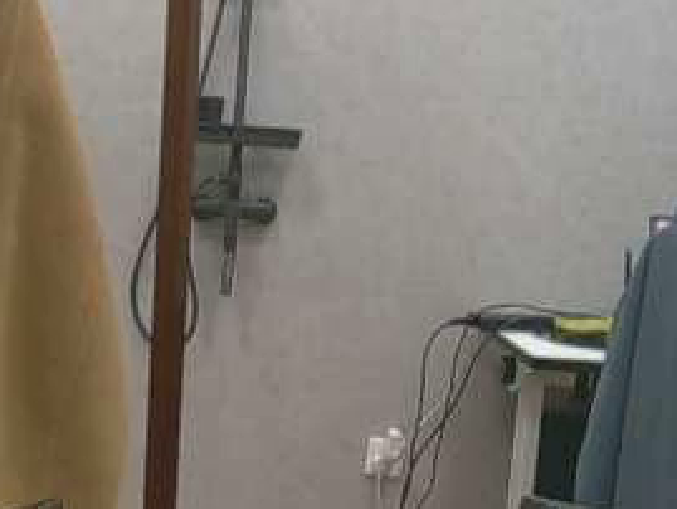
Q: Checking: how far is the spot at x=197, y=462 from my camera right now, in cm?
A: 233.2 cm
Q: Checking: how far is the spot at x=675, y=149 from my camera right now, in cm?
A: 232.7 cm
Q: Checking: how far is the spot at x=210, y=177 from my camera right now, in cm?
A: 223.4 cm
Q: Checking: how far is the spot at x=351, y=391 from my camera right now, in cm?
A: 234.6 cm
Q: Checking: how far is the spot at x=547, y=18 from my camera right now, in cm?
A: 231.0 cm
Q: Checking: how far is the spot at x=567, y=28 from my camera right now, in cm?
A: 231.5 cm
